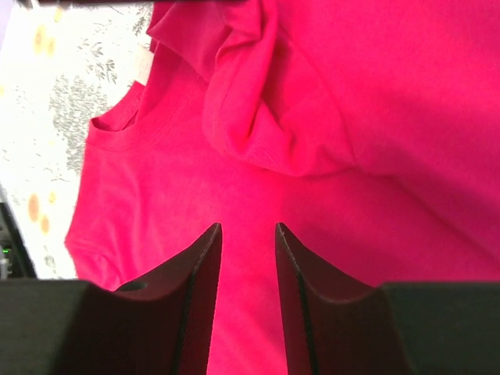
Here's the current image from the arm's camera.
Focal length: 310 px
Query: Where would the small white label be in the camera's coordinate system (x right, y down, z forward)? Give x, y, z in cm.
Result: (-9.1, -11.2, 25.9)
